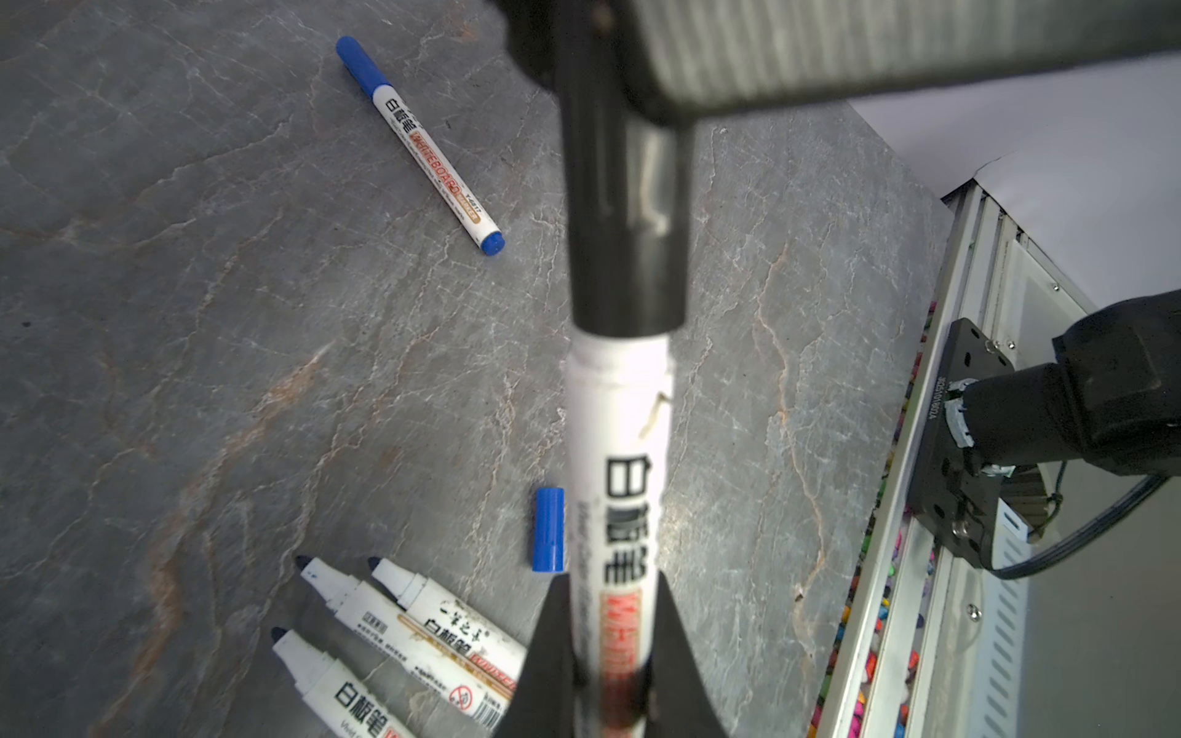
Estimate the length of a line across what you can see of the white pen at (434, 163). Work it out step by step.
Physical size ≈ 14.1 cm
Endpoints: (340, 37), (499, 251)
Size in pixels = √((499 - 340)² + (251 - 37)²) = 267 px
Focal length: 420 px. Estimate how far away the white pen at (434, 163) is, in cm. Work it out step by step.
Distance from the camera = focal length · physical size / size in pixels = 420 · 14.1 / 267 = 22.2 cm
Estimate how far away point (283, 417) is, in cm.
17.5
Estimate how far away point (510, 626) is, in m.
0.182
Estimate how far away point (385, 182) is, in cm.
22.3
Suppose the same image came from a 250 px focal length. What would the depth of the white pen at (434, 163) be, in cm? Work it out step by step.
Distance from the camera = focal length · physical size / size in pixels = 250 · 14.1 / 267 = 13.2 cm
